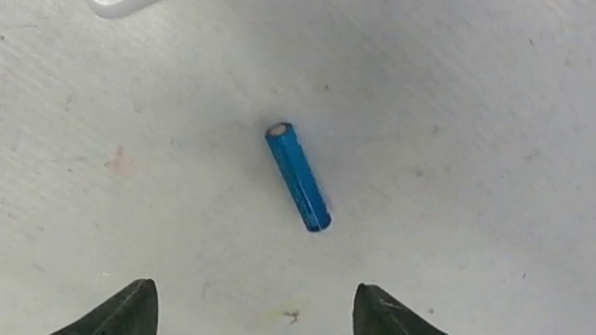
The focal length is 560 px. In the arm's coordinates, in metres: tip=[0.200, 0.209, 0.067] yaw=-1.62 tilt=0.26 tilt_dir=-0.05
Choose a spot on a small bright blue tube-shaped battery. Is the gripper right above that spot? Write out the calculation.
Small bright blue tube-shaped battery: pixel (282, 138)
Going straight down, the gripper lands at: (256, 170)
Error right in the picture ≈ 0.009 m
Error up in the picture ≈ 0.016 m
Picture right, in the arm's axes = (cos(yaw), sin(yaw)) = (cos(-1.62), sin(-1.62)) = (-0.049, -0.999)
Picture up, in the arm's axes = (-sin(yaw), cos(yaw)) = (0.999, -0.049)
Move = error right × picture right + error up × picture up = 0.009 × (-0.049, -0.999) + 0.016 × (0.999, -0.049) = (0.016, -0.010) m
Target = tip + move = (0.200, 0.209) + (0.016, -0.010) = (0.216, 0.199) m
Distance to move = √(0.016² + (-0.010)²) = 0.019 m
Lined up (within 0.02 m)? 0.019 < 0.02, so yes
